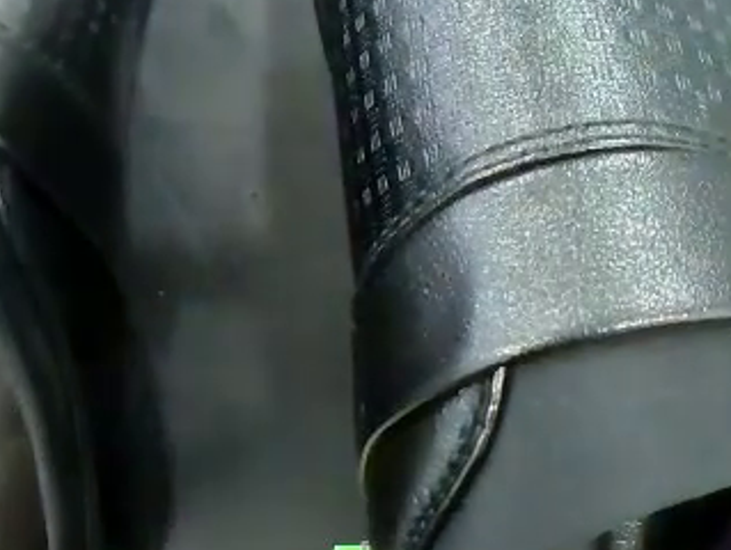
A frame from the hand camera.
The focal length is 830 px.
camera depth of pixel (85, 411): 14.5 centimetres
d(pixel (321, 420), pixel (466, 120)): 13.3 centimetres
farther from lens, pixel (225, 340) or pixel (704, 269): Pixel (225, 340)
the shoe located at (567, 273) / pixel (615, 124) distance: 2.0 centimetres
